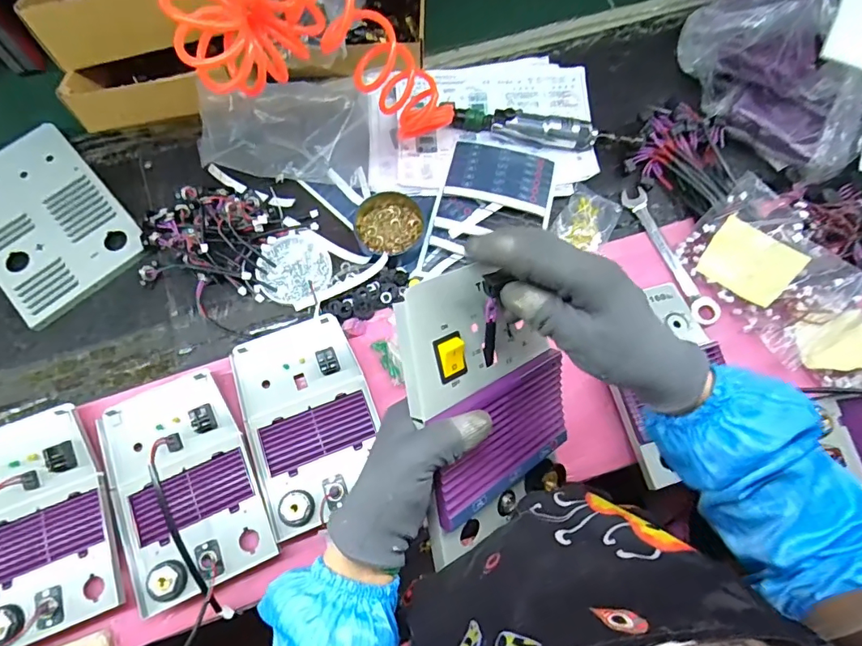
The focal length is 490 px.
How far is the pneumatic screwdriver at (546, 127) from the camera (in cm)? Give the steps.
Opposite edges: (454, 116), (640, 147)
True size across the line of sight ≈ 27.5 cm
Apparent size = √((640 − 454)² + (147 − 116)²) = 189 px
Distance from the camera = focal length × true size / apparent size = 490 × 27.5 / 189 = 71.3 cm
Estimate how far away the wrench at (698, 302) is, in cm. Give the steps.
Opposite edges: (628, 189), (714, 323)
True size across the line of sight ≈ 21.8 cm
Apparent size = √((714 − 628)² + (323 − 189)²) = 159 px
Distance from the camera = focal length × true size / apparent size = 490 × 21.8 / 159 = 67.2 cm
